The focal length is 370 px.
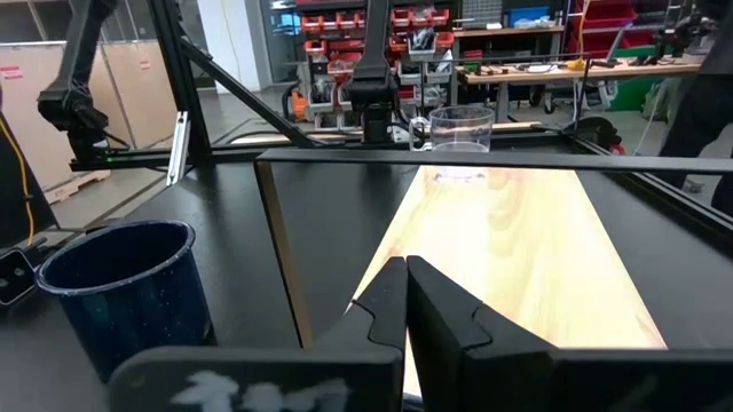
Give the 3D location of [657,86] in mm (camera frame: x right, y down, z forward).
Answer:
(2464, -1029, 3118)

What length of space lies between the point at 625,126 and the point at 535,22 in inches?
46.65

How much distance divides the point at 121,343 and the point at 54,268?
0.073 m

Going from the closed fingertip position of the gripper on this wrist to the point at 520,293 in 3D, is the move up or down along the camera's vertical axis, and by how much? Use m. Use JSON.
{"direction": "down", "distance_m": 0.052}

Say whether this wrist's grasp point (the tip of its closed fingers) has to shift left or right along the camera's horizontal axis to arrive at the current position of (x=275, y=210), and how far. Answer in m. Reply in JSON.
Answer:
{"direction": "left", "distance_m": 0.052}

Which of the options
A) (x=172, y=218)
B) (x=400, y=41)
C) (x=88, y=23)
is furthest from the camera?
(x=400, y=41)

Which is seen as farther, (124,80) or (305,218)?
(124,80)

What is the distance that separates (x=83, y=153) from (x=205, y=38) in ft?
13.748

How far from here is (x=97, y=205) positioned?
8.524 feet

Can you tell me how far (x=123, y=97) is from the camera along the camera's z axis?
2979 millimetres

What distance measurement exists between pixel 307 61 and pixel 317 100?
0.235 metres

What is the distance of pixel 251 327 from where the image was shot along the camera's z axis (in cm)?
32.9

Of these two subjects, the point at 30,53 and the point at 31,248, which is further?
the point at 30,53

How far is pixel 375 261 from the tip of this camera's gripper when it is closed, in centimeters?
24.0

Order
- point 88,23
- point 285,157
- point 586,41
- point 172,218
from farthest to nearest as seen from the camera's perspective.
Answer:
point 586,41 > point 88,23 > point 172,218 > point 285,157

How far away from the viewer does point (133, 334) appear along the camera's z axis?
252 mm

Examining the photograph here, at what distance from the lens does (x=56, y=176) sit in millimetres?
2637

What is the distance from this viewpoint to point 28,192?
1.943 metres

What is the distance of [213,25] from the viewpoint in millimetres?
4224

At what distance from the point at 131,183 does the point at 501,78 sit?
2.859 m

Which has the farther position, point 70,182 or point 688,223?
point 70,182

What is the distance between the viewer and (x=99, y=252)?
293 millimetres

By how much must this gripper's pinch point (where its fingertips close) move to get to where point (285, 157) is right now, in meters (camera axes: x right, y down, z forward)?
(-0.044, -0.039, 0.043)

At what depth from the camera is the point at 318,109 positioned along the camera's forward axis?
217.4 cm

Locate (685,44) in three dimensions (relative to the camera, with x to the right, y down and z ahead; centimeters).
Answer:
(193.6, -99.7, 224.1)

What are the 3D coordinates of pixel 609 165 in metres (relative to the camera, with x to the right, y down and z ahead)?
(0.076, -0.013, 0.116)

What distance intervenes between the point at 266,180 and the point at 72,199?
3.315 meters
